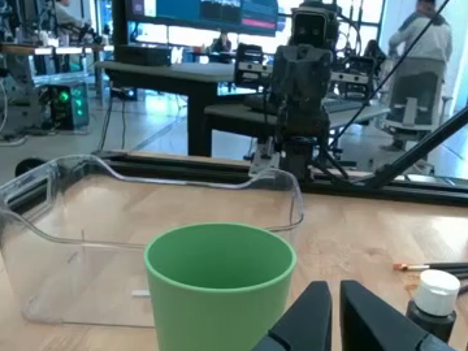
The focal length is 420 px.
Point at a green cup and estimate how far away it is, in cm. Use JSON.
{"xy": [220, 264], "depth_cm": 27.6}
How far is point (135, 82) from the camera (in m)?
1.220
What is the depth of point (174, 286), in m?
0.208
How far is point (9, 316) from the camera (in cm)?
36.2
